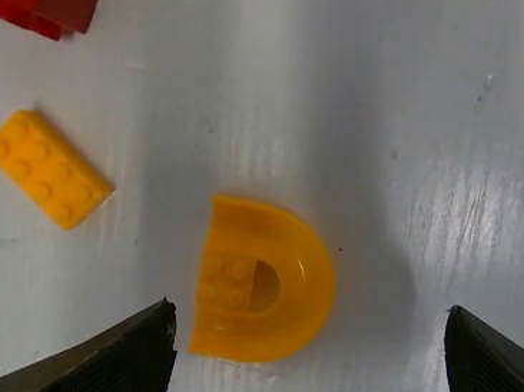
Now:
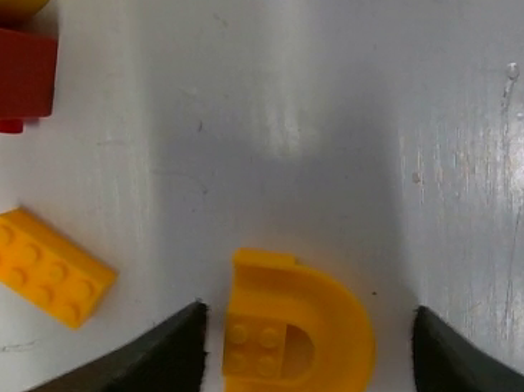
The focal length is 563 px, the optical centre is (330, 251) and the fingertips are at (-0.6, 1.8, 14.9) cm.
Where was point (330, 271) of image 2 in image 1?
[305, 222]
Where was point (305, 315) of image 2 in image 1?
[275, 254]
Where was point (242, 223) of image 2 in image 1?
[236, 165]
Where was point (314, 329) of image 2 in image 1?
[282, 268]
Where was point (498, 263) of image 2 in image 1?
[450, 241]
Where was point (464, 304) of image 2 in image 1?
[416, 270]
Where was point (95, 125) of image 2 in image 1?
[123, 51]
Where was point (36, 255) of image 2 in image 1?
[45, 153]
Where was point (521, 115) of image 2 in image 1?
[490, 120]
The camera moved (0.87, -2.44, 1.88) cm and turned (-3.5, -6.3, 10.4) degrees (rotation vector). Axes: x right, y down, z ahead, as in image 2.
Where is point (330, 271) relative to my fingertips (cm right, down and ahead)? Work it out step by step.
Match in image 1: (305, 222)
Lens distortion: small
Corrected for the turn = (305, 222) rotated by (3.5, 6.3, -10.4) degrees = (359, 187)
Parallax in y = 187 - 271 = -84 px
Pixels from centre = 187 - 251 = -64 px
Depth = (focal length * move down - pixels from centre * move ahead) / parallax = (563 * (-2.44) - (-64) * 1.88) / (-84) = (-1373.72 - (-120.32)) / (-84) = -1253.4 / (-84) = 14.9 cm
Right of the camera = (x - centre x) * depth / focal length = (330 - 330) * 14.9 / 563 = 0.0 cm
Down from the camera = (y - centre y) * depth / focal length = (271 - 251) * 14.9 / 563 = 0.5 cm
Offset = (right, down, depth) - fingertips = (0.0, 0.5, 14.9) - (-0.6, 1.8, 14.9) = (0.6, -1.3, 0.0) cm
Is that point where the fingertips would close? maybe
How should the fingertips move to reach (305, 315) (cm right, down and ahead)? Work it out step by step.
Match in image 1: (275, 254)
Lens distortion: small
Corrected for the turn = (275, 254) rotated by (3.5, 6.3, -10.4) degrees = (335, 224)
Parallax in y = 224 - 315 = -91 px
Pixels from centre = 224 - 251 = -27 px
Depth = (focal length * move down - pixels from centre * move ahead) / parallax = (563 * (-2.44) - (-27) * 1.88) / (-91) = (-1373.72 - (-50.76)) / (-91) = -1322.96 / (-91) = 14.5 cm
Right of the camera = (x - centre x) * depth / focal length = (305 - 330) * 14.5 / 563 = -0.6 cm
Down from the camera = (y - centre y) * depth / focal length = (315 - 251) * 14.5 / 563 = 1.6 cm
Offset = (right, down, depth) - fingertips = (-0.6, 1.6, 14.5) - (-0.6, 1.8, 14.9) = (0.0, -0.2, -0.4) cm
Is that point where the fingertips would close? yes
